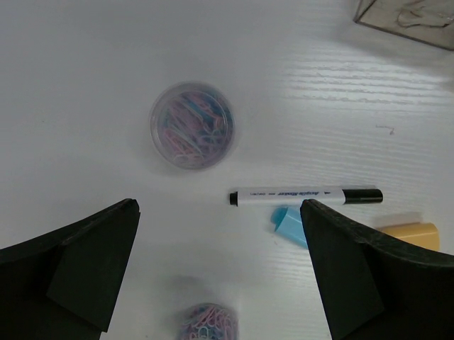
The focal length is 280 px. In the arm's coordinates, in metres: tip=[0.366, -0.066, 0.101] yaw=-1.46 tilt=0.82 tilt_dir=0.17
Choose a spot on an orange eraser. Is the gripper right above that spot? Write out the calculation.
Orange eraser: pixel (411, 234)
Going straight down, the gripper lands at: (229, 186)
Offset right in the image ≈ 0.143 m
Offset up in the image ≈ -0.036 m
Image right, in the arm's axes = (cos(yaw), sin(yaw)) = (cos(-1.46), sin(-1.46)) = (0.111, -0.994)
Image up, in the arm's axes = (-sin(yaw), cos(yaw)) = (0.994, 0.111)
Move = offset right * image right + offset up * image up = 0.143 * (0.111, -0.994) + (-0.036) * (0.994, 0.111) = (-0.020, -0.146) m
Target = tip + move = (0.366, -0.066) + (-0.020, -0.146) = (0.346, -0.212) m
Distance to move = sqrt((-0.020)^2 + (-0.146)^2) = 0.147 m
Lined up (within 0.02 m)? 0.147 >= 0.02, so no
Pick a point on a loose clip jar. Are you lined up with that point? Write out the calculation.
Loose clip jar: pixel (191, 125)
Going straight down, the gripper lands at: (229, 186)
Offset right in the image ≈ -0.021 m
Offset up in the image ≈ 0.047 m
Image right, in the arm's axes = (cos(yaw), sin(yaw)) = (cos(-1.46), sin(-1.46)) = (0.111, -0.994)
Image up, in the arm's axes = (-sin(yaw), cos(yaw)) = (0.994, 0.111)
Move = offset right * image right + offset up * image up = -0.021 * (0.111, -0.994) + 0.047 * (0.994, 0.111) = (0.044, 0.026) m
Target = tip + move = (0.366, -0.066) + (0.044, 0.026) = (0.410, -0.040) m
Distance to move = sqrt(0.044^2 + 0.026^2) = 0.051 m
Lined up (within 0.02 m)? 0.051 >= 0.02, so no
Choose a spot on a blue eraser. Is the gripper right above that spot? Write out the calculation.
Blue eraser: pixel (289, 226)
Going straight down, the gripper lands at: (229, 186)
Offset right in the image ≈ 0.048 m
Offset up in the image ≈ -0.030 m
Image right, in the arm's axes = (cos(yaw), sin(yaw)) = (cos(-1.46), sin(-1.46)) = (0.111, -0.994)
Image up, in the arm's axes = (-sin(yaw), cos(yaw)) = (0.994, 0.111)
Move = offset right * image right + offset up * image up = 0.048 * (0.111, -0.994) + (-0.030) * (0.994, 0.111) = (-0.024, -0.051) m
Target = tip + move = (0.366, -0.066) + (-0.024, -0.051) = (0.342, -0.117) m
Distance to move = sqrt((-0.024)^2 + (-0.051)^2) = 0.056 m
Lined up (within 0.02 m)? 0.056 >= 0.02, so no
